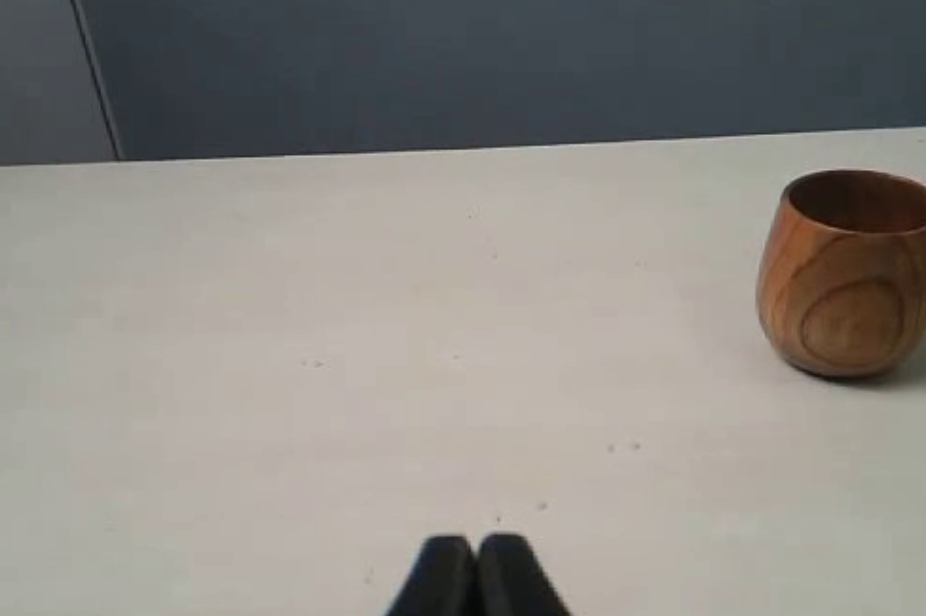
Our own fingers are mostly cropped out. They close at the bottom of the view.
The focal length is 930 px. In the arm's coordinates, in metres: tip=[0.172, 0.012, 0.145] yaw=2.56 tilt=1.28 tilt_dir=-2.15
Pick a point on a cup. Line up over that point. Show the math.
Cup: pixel (851, 273)
Where the gripper would land: below the picture
Gap right in the picture ≈ 0.156 m
Gap up in the picture ≈ 0.254 m
Picture right, in the arm's axes = (cos(yaw), sin(yaw)) = (cos(2.56), sin(2.56)) = (-0.836, 0.549)
Picture up, in the arm's axes = (-sin(yaw), cos(yaw)) = (-0.549, -0.836)
Move = gap right × picture right + gap up × picture up = 0.156 × (-0.836, 0.549) + 0.254 × (-0.549, -0.836) = (-0.270, -0.127) m
Goal = tip + move = (0.172, 0.012) + (-0.270, -0.127) = (-0.098, -0.115) m
Length of the move = √((-0.270)² + (-0.127)²) = 0.298 m
Lined up already (within 0.02 m)? 0.298 ≥ 0.02, so no
